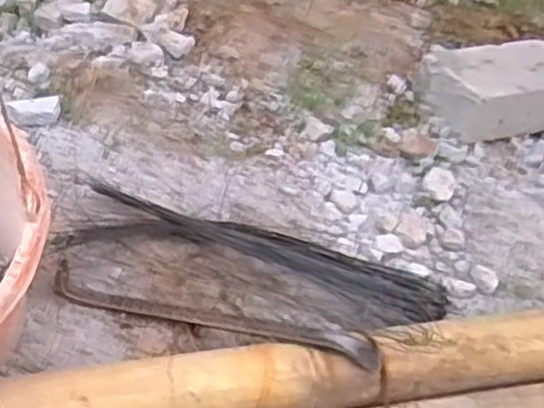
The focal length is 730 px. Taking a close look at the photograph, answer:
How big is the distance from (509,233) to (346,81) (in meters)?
0.286

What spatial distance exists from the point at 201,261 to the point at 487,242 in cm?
37.3

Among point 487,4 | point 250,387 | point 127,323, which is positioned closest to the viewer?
point 250,387

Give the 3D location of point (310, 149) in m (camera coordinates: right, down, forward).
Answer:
(0.040, -0.070, 0.981)

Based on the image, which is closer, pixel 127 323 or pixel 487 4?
pixel 127 323

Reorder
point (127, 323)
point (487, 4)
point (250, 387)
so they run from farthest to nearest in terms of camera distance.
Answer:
point (487, 4), point (127, 323), point (250, 387)

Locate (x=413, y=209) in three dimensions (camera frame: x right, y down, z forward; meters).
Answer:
(0.157, 0.008, 0.951)

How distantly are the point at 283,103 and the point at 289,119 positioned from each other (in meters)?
0.028

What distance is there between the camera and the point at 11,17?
1.107 m

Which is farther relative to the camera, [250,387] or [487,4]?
[487,4]

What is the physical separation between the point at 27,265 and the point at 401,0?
946mm

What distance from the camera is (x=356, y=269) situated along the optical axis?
84.2 cm

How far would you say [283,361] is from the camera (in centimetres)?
65.8

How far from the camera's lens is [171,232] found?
769mm

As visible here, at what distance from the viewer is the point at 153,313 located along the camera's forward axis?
70.7cm

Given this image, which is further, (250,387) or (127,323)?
(127,323)

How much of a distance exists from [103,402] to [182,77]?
0.558 metres

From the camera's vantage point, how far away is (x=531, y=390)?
2.461ft

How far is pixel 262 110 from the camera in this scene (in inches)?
39.59

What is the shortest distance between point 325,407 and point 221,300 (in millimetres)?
152

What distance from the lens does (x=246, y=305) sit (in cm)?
76.5

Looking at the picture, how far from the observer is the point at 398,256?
90.0cm

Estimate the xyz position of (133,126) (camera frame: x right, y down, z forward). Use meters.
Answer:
(-0.175, -0.098, 0.896)
